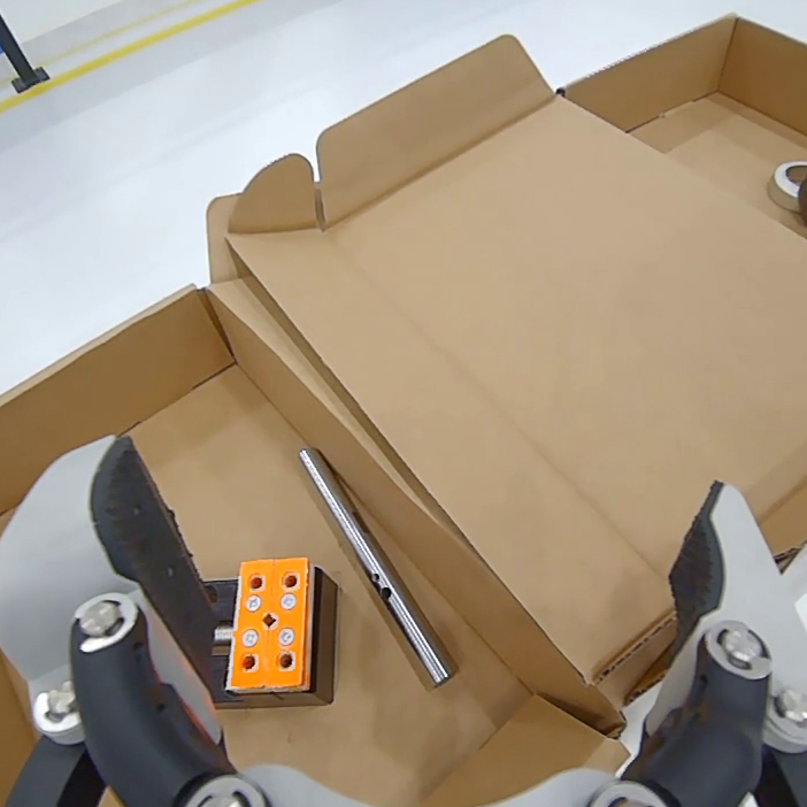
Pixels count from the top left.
To get to the orange block near (271, 655), does the cardboard box near (567, 309) need to travel up or down in the frame? Answer: down
Does the orange block near (271, 655) exceed the width that fits between gripper fingers opened to 0.05 metres? (yes/no) Answer: No.
In image coordinates, is the orange block near (271, 655) located right or left of the cardboard box near (567, 309)? Answer: left
